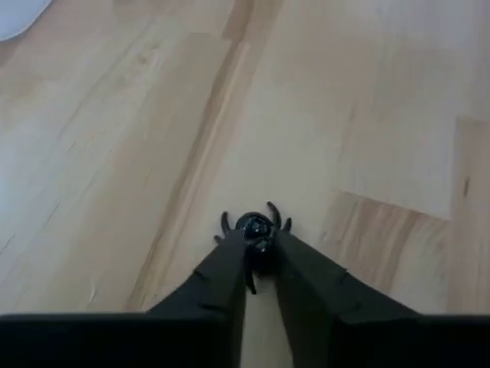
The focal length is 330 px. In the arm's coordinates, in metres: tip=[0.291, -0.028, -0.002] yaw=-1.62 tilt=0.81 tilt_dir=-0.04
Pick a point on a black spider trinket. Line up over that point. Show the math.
Black spider trinket: pixel (256, 227)
Going straight down, the gripper lands at: (259, 251)
Offset right in the image ≈ 0.000 m
Offset up in the image ≈ 0.008 m
Image right, in the arm's axes = (cos(yaw), sin(yaw)) = (cos(-1.62), sin(-1.62)) = (-0.049, -0.999)
Image up, in the arm's axes = (-sin(yaw), cos(yaw)) = (0.999, -0.049)
Move = offset right × image right + offset up × image up = 0.000 × (-0.049, -0.999) + 0.008 × (0.999, -0.049) = (0.008, 0.000) m
Goal = tip + move = (0.291, -0.028) + (0.008, 0.000) = (0.299, -0.028) m
Distance to move = √(0.008² + 0.000²) = 0.008 m
Lined up to begin with (within 0.02 m)? 0.008 < 0.02, so yes
